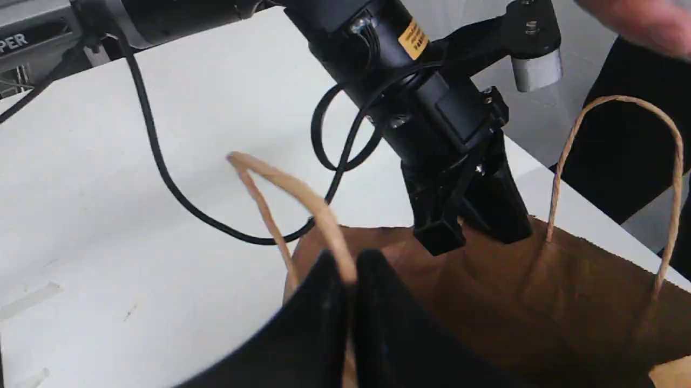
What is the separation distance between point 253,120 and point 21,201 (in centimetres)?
34.9

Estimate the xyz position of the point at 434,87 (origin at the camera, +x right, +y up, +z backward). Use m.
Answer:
(0.051, 0.047, -0.290)

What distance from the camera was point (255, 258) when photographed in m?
0.61

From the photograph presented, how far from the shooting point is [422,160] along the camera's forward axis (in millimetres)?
311

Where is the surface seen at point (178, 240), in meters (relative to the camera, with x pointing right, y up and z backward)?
(-0.222, -0.095, -0.642)

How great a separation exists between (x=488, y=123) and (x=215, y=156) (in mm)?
522

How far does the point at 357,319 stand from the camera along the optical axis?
0.10 m

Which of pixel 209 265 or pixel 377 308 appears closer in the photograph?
pixel 377 308

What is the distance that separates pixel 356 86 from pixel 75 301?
1.607 feet

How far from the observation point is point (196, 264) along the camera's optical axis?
24.20 inches

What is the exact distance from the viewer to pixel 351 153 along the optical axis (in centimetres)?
72.6

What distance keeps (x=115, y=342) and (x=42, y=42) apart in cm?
38.4

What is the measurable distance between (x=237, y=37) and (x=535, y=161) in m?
0.60

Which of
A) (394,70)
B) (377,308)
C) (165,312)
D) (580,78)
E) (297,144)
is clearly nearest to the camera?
(377,308)

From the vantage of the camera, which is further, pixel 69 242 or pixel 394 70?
pixel 69 242

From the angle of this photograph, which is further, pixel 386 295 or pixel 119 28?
pixel 119 28

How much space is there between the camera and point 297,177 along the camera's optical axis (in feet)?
2.30

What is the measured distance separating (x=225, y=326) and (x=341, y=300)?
503 mm

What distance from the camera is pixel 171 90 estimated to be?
86.0cm

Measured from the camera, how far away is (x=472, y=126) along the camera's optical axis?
0.30 m

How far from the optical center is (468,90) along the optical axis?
0.993 ft

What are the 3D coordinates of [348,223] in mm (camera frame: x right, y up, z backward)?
(-1, -74, -640)

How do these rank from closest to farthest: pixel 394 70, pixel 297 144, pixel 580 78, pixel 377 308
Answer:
1. pixel 377 308
2. pixel 394 70
3. pixel 297 144
4. pixel 580 78
